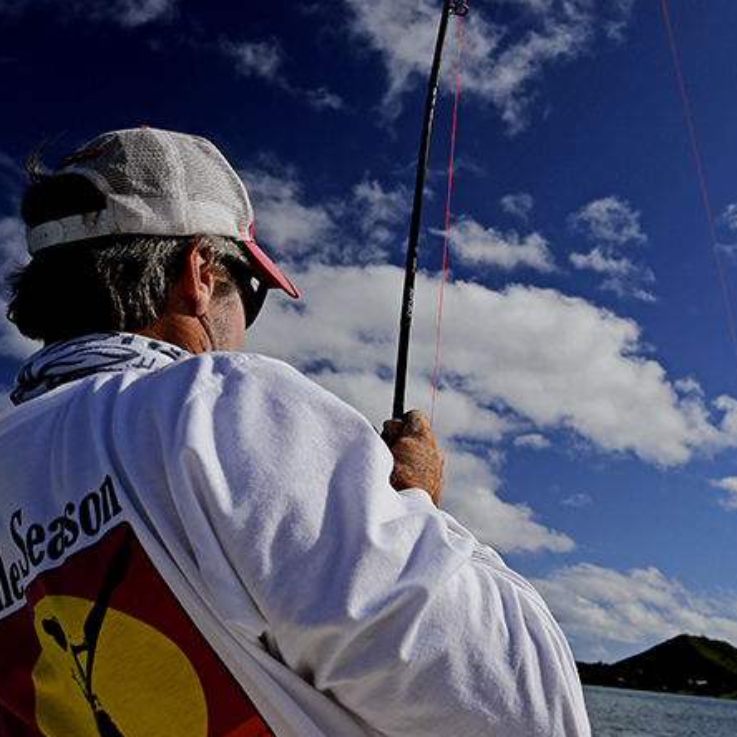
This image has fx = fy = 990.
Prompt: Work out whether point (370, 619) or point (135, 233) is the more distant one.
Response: point (135, 233)

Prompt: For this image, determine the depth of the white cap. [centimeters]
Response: 88.3

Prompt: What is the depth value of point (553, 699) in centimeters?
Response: 65.4

